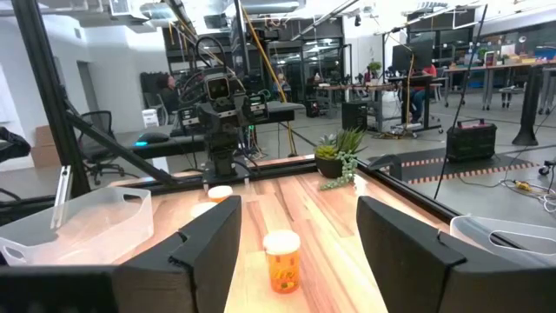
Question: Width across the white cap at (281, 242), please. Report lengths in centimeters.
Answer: 4.6cm.

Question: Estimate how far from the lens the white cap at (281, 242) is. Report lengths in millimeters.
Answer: 351mm.

